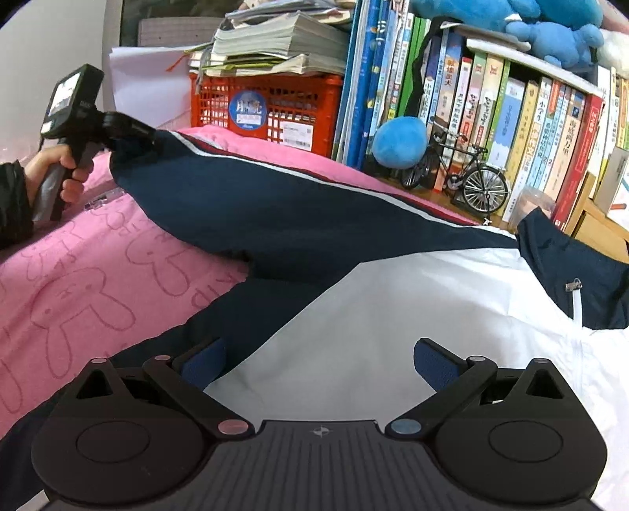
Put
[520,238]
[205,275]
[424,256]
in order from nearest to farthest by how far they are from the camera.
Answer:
[205,275] < [424,256] < [520,238]

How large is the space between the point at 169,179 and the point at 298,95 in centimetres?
23.1

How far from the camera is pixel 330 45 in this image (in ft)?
1.068

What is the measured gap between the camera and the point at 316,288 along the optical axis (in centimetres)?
18.0

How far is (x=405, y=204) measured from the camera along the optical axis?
12.00 inches

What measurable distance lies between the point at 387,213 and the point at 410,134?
0.129 meters

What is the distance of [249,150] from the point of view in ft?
1.356

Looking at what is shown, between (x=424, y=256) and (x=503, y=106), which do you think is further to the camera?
(x=503, y=106)

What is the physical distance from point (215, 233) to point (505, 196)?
0.360 meters

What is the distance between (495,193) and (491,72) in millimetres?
168

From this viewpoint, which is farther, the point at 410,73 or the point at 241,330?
the point at 410,73

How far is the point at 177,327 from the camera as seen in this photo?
14.6 cm

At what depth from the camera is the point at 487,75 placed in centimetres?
27.4

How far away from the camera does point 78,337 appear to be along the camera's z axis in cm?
13.7

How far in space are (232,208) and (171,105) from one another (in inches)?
16.99

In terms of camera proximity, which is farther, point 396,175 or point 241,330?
point 396,175

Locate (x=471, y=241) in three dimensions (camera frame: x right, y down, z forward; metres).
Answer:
(0.147, -0.029, 0.261)

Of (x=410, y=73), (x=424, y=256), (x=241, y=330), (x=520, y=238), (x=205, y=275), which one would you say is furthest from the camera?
(x=410, y=73)

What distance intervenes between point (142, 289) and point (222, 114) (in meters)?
0.450

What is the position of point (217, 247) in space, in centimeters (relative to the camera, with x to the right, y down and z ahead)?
(-7.6, -1.8, 20.9)

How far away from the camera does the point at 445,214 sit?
312 mm

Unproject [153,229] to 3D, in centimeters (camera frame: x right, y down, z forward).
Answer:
(-15.1, -3.7, 23.4)

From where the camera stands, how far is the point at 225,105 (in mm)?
477
